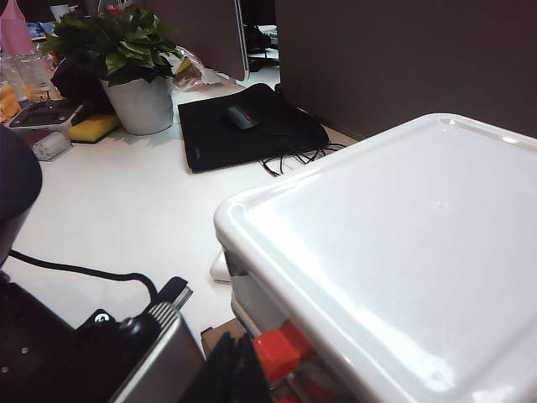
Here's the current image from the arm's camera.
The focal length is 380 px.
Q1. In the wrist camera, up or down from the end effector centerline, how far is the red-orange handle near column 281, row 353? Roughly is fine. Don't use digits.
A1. down four centimetres

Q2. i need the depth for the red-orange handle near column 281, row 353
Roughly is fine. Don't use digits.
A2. fourteen centimetres

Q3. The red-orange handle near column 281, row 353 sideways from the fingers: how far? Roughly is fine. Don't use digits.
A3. right one centimetre

